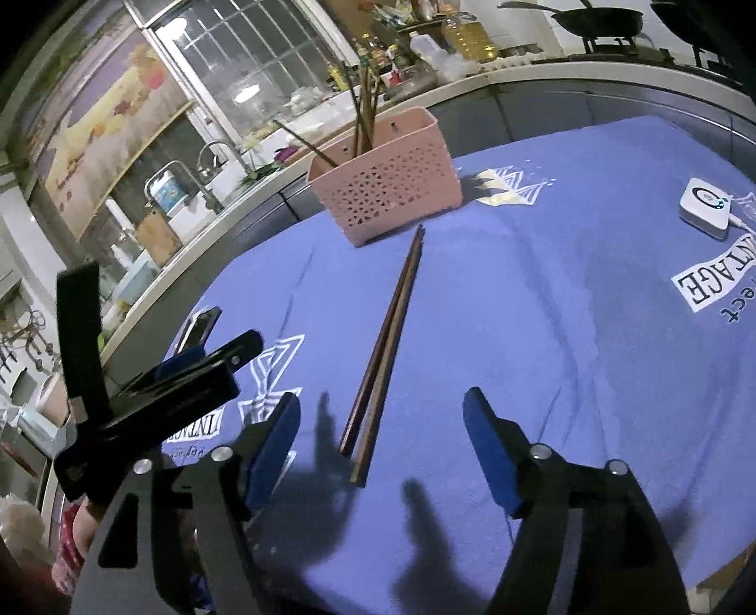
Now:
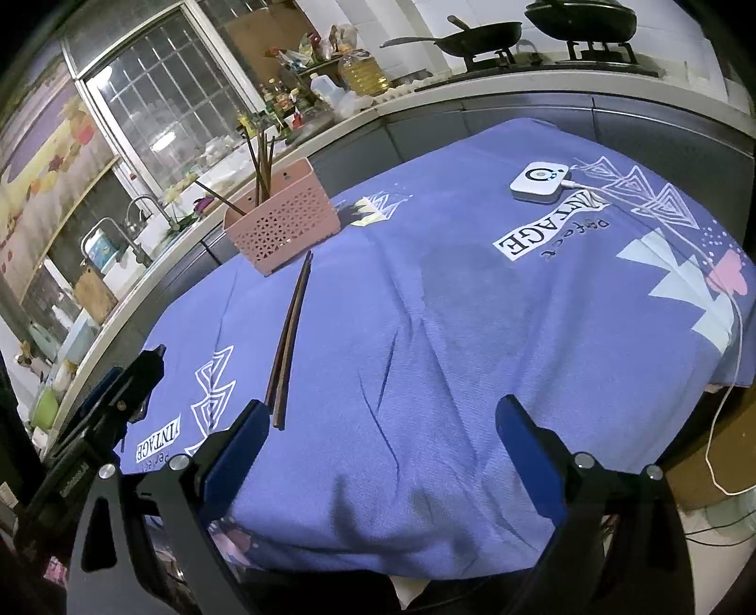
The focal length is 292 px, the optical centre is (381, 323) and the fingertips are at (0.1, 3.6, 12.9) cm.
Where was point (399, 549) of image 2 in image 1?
out of view
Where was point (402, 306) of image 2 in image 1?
[565, 345]
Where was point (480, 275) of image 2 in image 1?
[662, 322]
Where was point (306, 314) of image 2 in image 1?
[414, 319]
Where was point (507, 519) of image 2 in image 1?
out of view
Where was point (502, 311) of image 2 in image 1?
[686, 388]
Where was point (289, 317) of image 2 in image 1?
[390, 319]
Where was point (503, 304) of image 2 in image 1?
[687, 377]
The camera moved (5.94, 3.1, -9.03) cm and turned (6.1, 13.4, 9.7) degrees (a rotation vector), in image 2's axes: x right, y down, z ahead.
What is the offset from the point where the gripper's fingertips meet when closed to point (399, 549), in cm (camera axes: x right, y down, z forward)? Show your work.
Match in image 1: out of view, so can't triangulate
Depth ~ 14.8 cm
Right of the camera ~ 1.2 cm
Down from the camera ~ 14.7 cm
Offset = (right, down, depth) - fingertips = (1.2, 14.7, 14.8) - (0.1, 3.6, 12.9) = (1.1, 11.1, 1.9) cm
If I closed now, would that point be between the fingertips? no
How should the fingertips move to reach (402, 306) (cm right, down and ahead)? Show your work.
Match in image 1: (565, 345)
Lens distortion: too large to triangulate
Depth ~ 26.8 cm
Right of the camera = (x - centre x) * depth / focal length = (402 - 381) * 26.8 / 292 = 1.9 cm
Down from the camera = (y - centre y) * depth / focal length = (306 - 323) * 26.8 / 292 = -1.6 cm
Offset = (right, down, depth) - fingertips = (1.9, -1.6, 26.8) - (0.1, 3.6, 12.9) = (1.8, -5.2, 13.9) cm
If I closed now, would that point be between the fingertips? no
